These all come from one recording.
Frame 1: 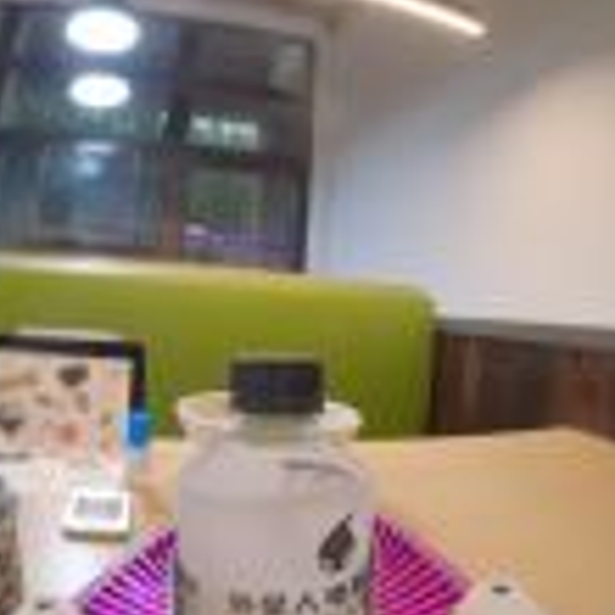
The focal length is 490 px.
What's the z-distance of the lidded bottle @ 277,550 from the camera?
around 0.1 metres
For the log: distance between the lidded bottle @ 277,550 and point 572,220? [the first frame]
around 1.4 metres
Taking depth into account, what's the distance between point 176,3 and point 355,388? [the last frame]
around 3.0 metres
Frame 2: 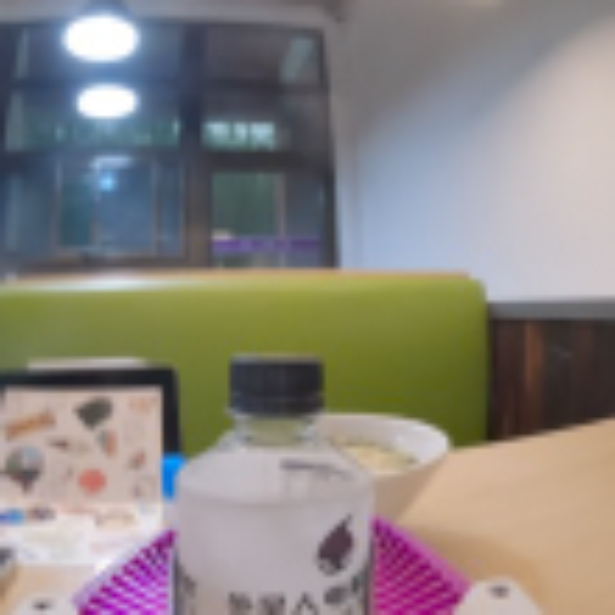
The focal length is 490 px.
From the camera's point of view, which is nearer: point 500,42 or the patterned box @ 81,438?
the patterned box @ 81,438
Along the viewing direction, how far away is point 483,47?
around 1.6 metres
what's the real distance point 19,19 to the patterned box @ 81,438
around 3.2 metres
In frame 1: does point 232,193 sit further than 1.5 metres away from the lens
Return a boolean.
true
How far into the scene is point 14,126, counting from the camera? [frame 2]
around 2.5 metres
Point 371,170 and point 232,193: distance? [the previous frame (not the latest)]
around 1.1 metres
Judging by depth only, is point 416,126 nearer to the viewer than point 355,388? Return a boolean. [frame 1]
false
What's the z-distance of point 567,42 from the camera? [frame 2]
around 1.1 metres
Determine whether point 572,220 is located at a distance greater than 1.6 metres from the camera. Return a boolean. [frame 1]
false
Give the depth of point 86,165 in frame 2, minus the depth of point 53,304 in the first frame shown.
1.6 metres
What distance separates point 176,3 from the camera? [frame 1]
around 2.8 metres
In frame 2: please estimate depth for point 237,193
around 3.0 metres
